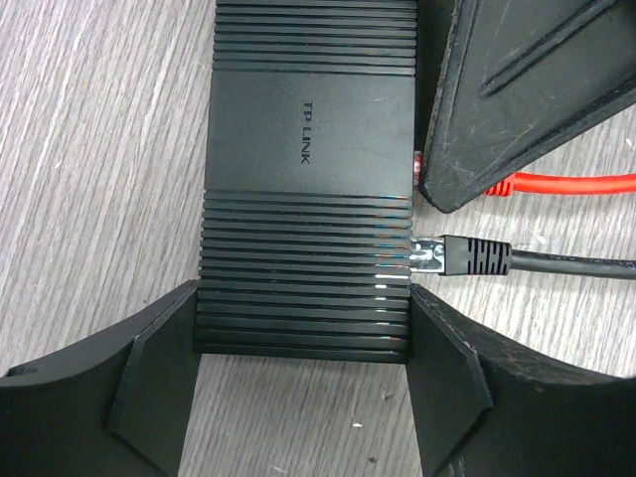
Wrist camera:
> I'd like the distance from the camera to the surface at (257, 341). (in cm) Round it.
About 13 cm
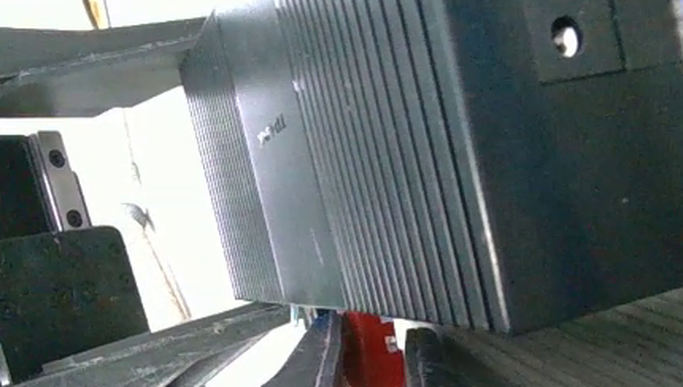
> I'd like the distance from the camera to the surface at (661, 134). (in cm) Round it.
About 7 cm
